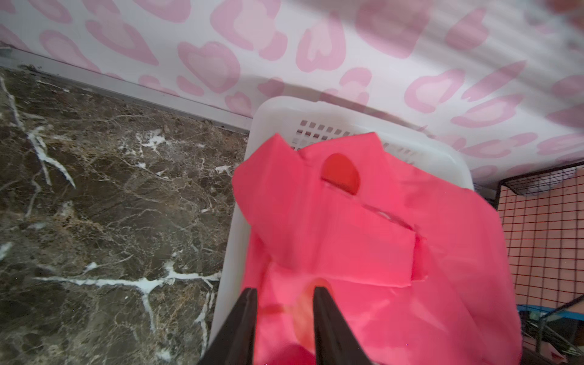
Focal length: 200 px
How far does the camera sit from the spot at pixel (384, 328)? Answer: ~14.9 centimetres
Range to the spot at pixel (135, 338)? Answer: ~20.6 centimetres
Need depth of the spot at pixel (108, 22) from the camera. Answer: ~20.2 centimetres
Checking: how far is the spot at pixel (146, 262) from my camera right now? Answer: ~22.5 centimetres
which is deeper the spot at pixel (229, 336) or the spot at pixel (514, 119) Answer: the spot at pixel (514, 119)
